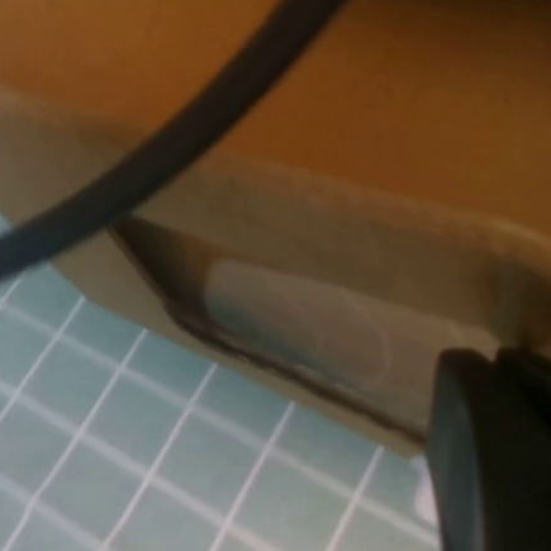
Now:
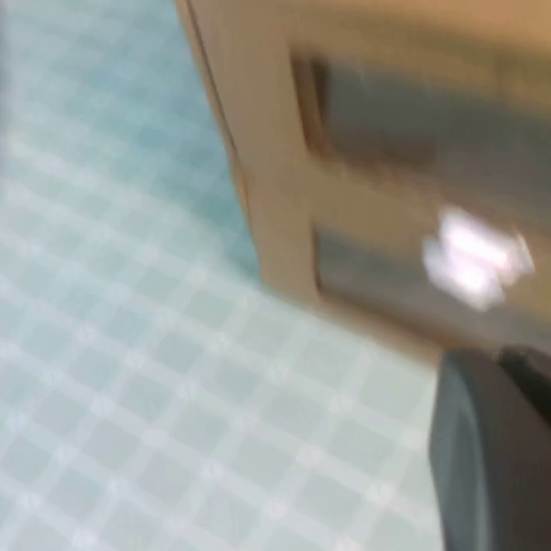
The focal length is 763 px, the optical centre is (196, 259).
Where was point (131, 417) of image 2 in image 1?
[126, 452]
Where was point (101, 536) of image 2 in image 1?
out of view
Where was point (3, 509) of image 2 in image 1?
out of view
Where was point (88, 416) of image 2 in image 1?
[70, 451]
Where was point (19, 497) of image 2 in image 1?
out of view
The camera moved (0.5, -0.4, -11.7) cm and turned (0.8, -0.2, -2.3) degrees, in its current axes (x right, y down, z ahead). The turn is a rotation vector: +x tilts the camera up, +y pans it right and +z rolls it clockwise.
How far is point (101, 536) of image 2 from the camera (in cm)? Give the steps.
In image 1: out of view, so can't triangulate
Estimated depth: about 45.4 cm
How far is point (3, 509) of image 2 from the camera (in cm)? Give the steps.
In image 1: out of view, so can't triangulate
Estimated depth: about 47.7 cm
